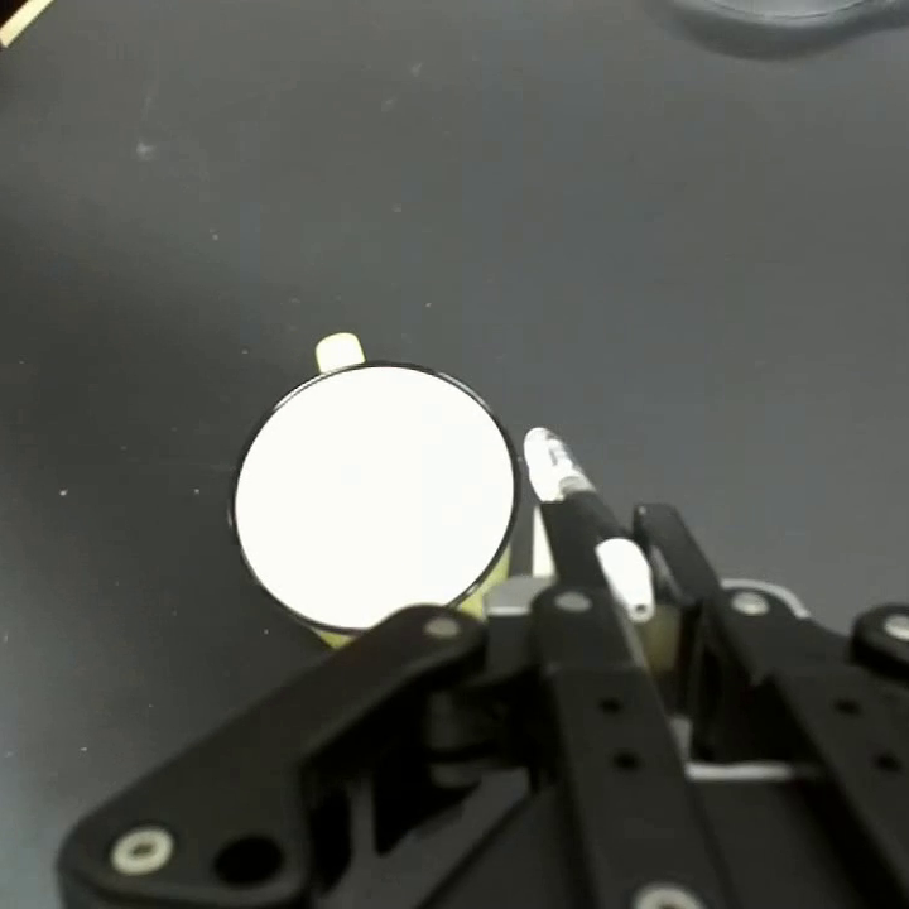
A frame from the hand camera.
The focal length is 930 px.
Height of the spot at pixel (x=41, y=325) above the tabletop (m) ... 0.00
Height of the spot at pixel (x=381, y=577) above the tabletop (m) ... 0.08
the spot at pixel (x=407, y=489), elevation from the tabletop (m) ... 0.08
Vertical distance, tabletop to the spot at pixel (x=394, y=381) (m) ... 0.09
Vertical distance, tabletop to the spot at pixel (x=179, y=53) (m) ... 0.00
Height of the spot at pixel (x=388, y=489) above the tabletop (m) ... 0.08
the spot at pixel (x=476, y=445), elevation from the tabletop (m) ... 0.09
